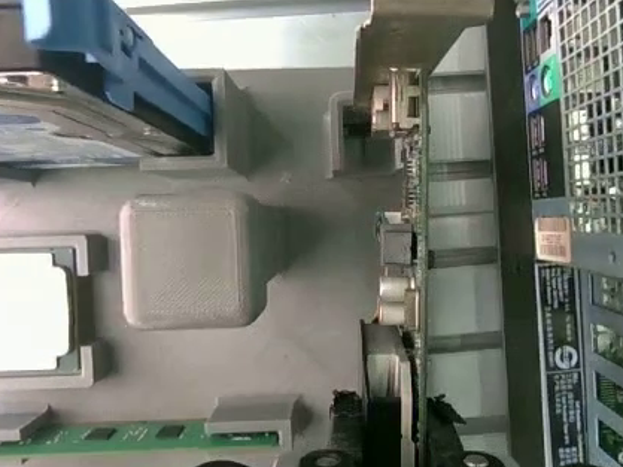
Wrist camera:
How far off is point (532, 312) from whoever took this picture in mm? About 252 mm
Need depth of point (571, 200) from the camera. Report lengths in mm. About 210 mm
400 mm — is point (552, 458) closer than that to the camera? Yes
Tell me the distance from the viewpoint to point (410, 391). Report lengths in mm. About 132 mm
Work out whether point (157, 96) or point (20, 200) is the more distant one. Point (20, 200)
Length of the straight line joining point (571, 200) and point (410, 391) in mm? About 118 mm
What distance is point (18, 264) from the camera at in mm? About 261 mm
